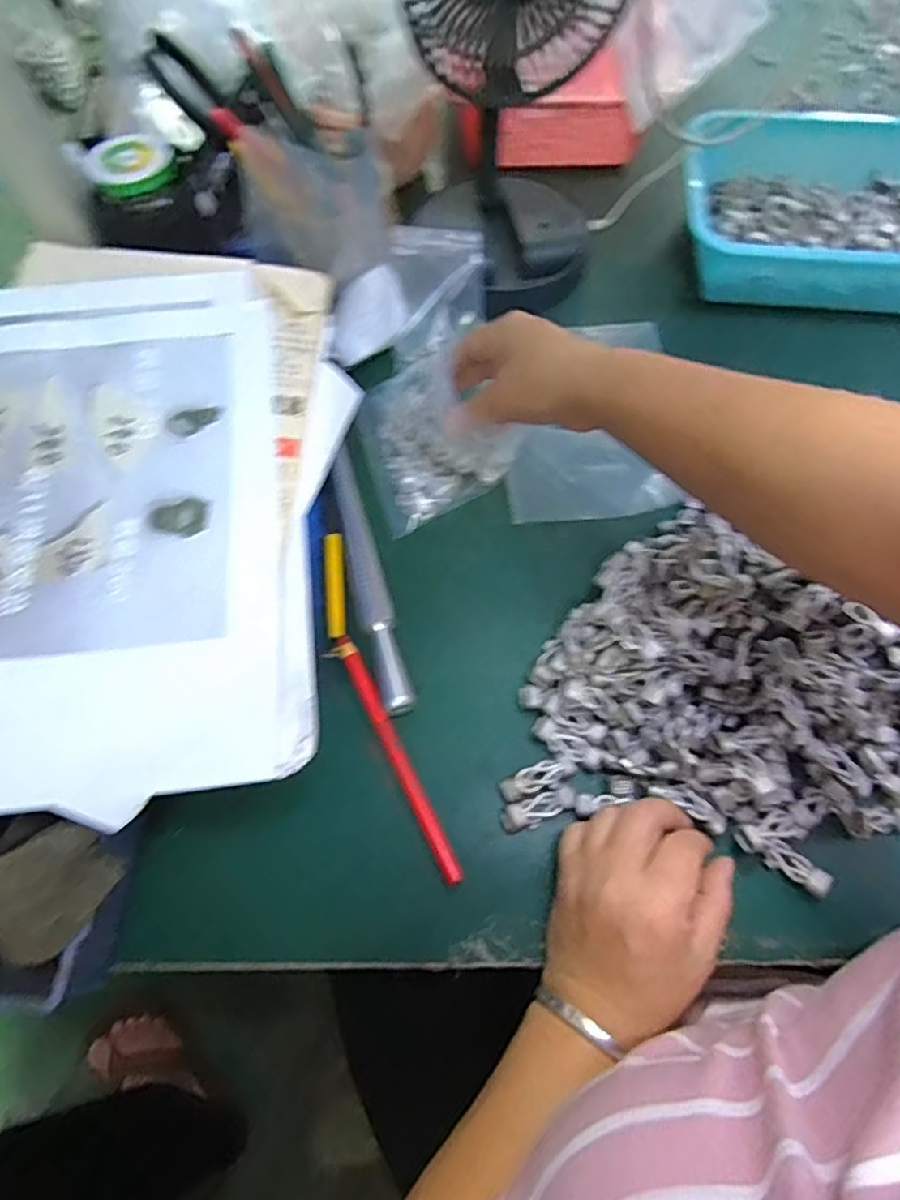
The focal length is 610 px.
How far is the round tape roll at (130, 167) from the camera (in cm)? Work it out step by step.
Edges: (82, 167), (177, 167)
Actual size: about 6.1 cm
Apparent size = 177 - 82 = 95 px
Distance = focal length * actual size / apparent size = 610 * 6.1 / 95 = 39.2 cm
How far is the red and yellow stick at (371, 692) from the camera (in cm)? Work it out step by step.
Edges: (324, 536), (451, 885)
Actual size: about 24.6 cm
Apparent size = sqrt((451 - 324)^2 + (885 - 536)^2) = 371 px
Distance = focal length * actual size / apparent size = 610 * 24.6 / 371 = 40.4 cm
